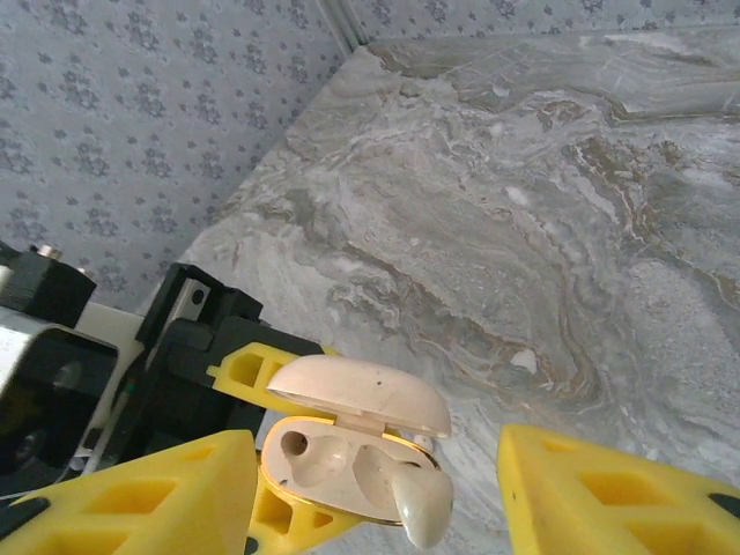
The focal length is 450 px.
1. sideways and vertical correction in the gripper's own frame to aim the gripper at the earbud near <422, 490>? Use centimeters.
right by 1.2, then down by 2.5
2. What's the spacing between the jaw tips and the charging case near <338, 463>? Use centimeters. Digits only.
4.1
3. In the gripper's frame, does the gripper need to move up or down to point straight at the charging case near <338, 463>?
down
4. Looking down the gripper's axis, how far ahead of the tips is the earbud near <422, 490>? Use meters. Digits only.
0.010
